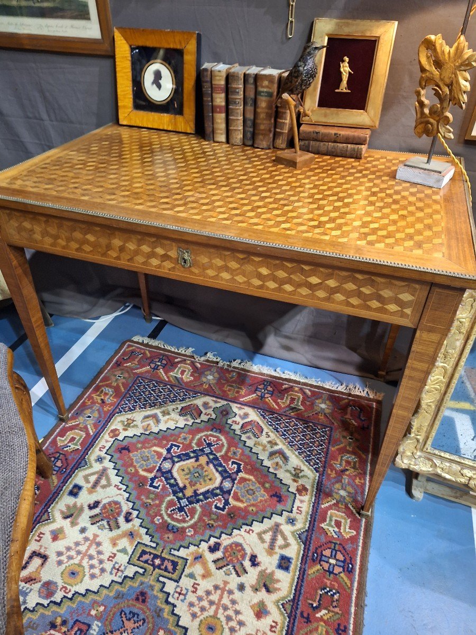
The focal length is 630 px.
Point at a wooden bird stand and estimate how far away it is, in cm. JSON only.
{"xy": [295, 152], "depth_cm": 177.1}
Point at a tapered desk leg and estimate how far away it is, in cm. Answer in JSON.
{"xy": [415, 375], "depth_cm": 150.6}
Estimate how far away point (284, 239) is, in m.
1.43
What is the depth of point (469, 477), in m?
1.77
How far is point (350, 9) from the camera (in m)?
1.74
